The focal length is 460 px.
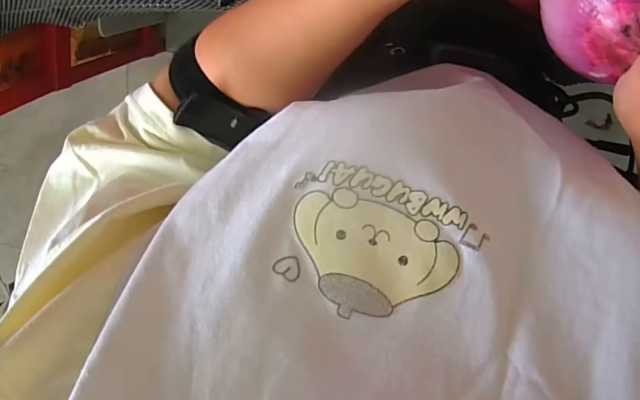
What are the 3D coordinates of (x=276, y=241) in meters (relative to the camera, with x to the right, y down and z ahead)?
(-0.016, 0.015, 0.160)

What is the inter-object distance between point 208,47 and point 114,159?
78mm

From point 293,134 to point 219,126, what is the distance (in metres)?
0.06

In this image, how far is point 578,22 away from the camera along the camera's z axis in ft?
0.62

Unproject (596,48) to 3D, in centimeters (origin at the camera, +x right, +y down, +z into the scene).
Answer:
(14.0, -7.8, 19.2)

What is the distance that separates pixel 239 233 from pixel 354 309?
0.05m

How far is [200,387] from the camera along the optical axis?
0.432ft

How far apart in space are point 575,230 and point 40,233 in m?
0.27

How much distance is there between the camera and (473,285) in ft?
0.52

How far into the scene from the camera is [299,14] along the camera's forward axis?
0.658ft

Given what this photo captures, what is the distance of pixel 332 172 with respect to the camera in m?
0.17

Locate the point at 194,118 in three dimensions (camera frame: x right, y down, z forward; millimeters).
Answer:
(-65, -42, 226)

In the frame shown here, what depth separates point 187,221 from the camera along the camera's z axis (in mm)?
171

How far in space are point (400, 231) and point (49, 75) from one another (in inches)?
31.92

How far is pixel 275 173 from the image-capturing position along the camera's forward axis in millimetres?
175

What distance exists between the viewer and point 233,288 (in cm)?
15.0

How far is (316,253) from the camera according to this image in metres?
0.16
